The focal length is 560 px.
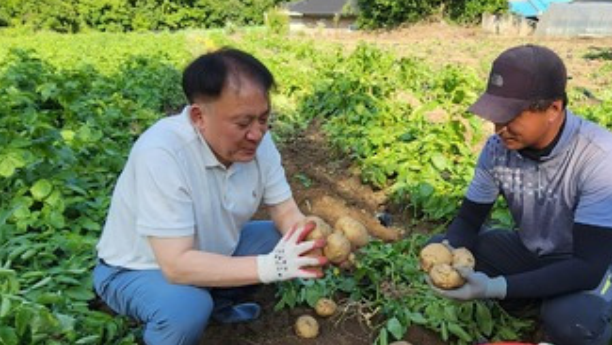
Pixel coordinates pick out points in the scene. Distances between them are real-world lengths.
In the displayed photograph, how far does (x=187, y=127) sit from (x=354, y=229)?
2.64ft

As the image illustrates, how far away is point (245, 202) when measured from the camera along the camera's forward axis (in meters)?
2.44

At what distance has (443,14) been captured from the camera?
3009 centimetres

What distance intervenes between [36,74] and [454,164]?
191 inches

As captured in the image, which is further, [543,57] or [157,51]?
[157,51]

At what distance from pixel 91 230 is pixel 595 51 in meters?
17.3

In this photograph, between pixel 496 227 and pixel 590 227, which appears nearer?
pixel 590 227

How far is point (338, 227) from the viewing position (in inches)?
98.4

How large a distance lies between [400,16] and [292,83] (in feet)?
82.6

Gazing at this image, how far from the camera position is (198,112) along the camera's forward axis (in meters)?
2.18

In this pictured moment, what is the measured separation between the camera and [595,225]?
1.95 meters

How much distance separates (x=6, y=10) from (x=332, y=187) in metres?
35.8

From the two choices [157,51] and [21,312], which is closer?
[21,312]

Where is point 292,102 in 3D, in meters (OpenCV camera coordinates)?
(-0.13, -0.88, 7.46)

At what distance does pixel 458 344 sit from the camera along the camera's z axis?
247 cm

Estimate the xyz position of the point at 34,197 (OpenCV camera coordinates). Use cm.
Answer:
(-151, 16, 340)

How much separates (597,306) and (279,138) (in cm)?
426

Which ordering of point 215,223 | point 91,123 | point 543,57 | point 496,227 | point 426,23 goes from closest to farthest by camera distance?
point 543,57, point 215,223, point 496,227, point 91,123, point 426,23

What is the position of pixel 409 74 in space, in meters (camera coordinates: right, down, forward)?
(1.38, -1.26, 7.41)

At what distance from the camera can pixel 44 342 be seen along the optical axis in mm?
2295

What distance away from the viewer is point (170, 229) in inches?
82.1

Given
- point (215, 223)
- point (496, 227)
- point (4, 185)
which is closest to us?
point (215, 223)

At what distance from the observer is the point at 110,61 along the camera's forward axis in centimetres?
1180
